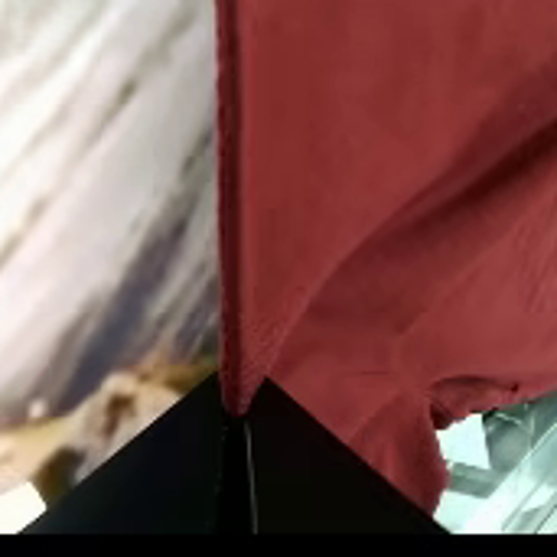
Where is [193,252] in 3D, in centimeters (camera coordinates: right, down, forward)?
(-2.8, -0.9, 26.1)

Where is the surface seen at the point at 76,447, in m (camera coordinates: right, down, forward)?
(-0.064, 0.054, 0.245)

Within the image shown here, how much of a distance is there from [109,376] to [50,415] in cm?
2.3

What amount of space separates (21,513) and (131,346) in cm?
6.1

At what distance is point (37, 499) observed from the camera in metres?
0.238

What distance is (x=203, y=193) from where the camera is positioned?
257 mm

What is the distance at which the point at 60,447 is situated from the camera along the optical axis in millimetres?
240

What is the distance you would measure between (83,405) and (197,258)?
0.061m

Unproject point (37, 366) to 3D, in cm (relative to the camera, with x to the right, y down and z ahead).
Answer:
(-7.1, 2.6, 22.6)

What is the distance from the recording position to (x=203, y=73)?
24.2 centimetres

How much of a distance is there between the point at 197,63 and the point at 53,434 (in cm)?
12.3

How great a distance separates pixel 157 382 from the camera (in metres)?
0.265

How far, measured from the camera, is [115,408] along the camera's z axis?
254 millimetres

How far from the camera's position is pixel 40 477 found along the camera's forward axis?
0.778 ft

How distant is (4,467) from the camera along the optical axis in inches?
8.90

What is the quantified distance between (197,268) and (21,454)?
0.270 ft

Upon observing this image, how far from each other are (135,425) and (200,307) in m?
0.046

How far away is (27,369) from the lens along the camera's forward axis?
0.223 metres
